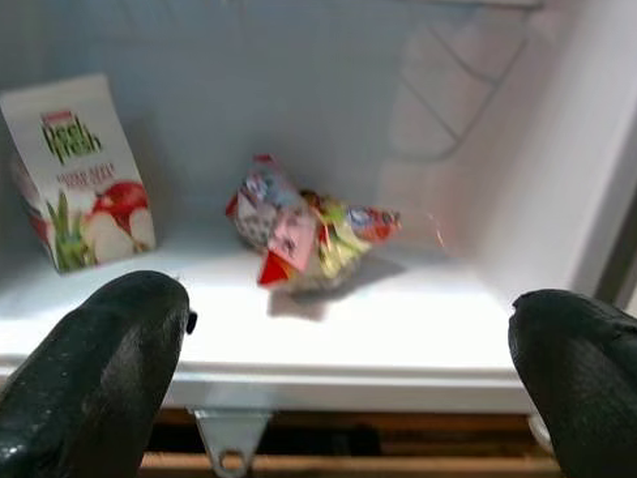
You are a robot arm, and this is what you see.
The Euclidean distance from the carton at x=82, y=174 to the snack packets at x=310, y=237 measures 15 cm.
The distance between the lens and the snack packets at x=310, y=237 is 32 cm.
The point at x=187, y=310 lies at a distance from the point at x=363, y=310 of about 24 cm.
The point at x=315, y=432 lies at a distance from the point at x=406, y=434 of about 6 cm.
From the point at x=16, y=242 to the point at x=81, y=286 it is 6 cm.
